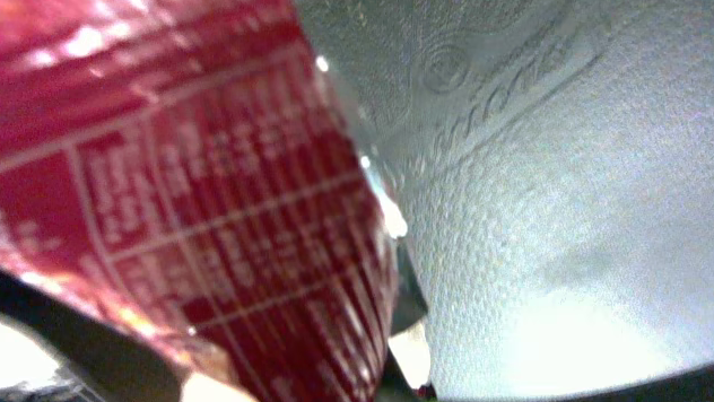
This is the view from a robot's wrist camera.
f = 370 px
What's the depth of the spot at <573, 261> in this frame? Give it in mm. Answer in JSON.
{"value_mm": 163}

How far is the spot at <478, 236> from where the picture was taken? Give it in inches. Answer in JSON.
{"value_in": 6.0}

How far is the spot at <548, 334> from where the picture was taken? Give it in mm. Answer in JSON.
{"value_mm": 205}

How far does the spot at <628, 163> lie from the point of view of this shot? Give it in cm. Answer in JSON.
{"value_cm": 12.8}

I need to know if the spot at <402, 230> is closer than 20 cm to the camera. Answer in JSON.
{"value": true}

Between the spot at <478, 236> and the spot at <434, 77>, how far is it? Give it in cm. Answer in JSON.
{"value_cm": 7.4}

